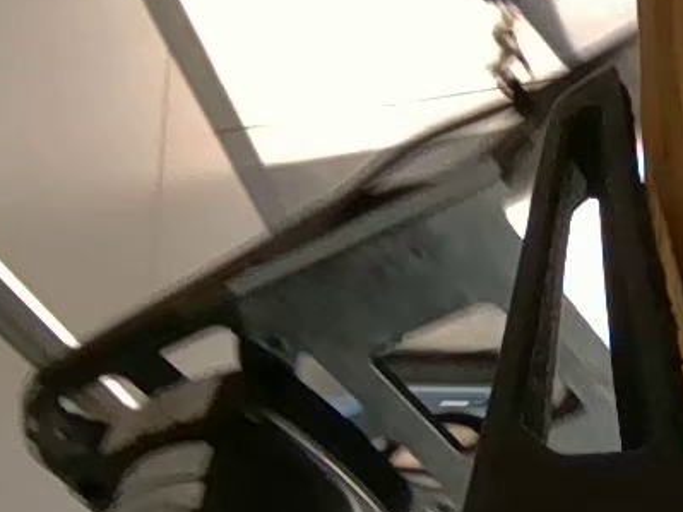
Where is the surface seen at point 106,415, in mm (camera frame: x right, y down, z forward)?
(-85, 59, 453)

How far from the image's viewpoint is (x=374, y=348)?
401 millimetres

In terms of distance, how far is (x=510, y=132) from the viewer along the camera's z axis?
35.3 cm

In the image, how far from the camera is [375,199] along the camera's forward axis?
0.377 meters

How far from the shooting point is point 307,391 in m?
0.423

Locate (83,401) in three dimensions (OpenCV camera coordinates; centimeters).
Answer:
(-9.4, 5.4, 45.5)

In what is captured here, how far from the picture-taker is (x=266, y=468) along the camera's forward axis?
41.0 cm

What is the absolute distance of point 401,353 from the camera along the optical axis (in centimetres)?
39.8

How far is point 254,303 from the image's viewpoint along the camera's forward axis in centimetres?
40.5

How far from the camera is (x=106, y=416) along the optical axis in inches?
17.86

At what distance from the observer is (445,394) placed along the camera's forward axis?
40.6 centimetres
